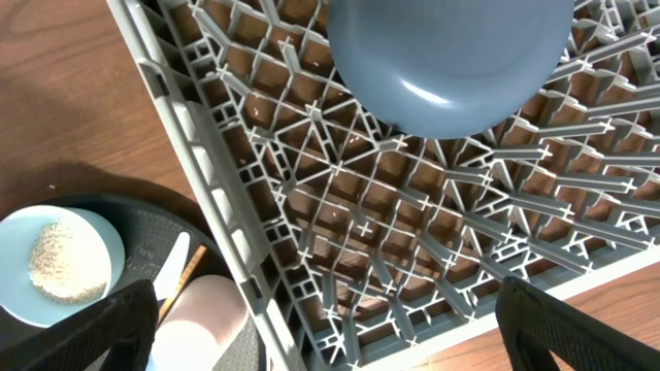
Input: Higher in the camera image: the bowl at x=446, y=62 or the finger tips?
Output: In the camera image, the bowl at x=446, y=62 appears higher than the finger tips.
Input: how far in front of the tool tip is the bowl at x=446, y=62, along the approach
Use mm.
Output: About 188 millimetres.
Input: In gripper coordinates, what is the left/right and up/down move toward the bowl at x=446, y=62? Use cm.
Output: Move 8.6 centimetres to the right and 5.1 centimetres up.
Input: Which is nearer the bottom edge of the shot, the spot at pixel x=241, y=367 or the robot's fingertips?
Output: The spot at pixel x=241, y=367 is nearer the bottom of the shot than the robot's fingertips.
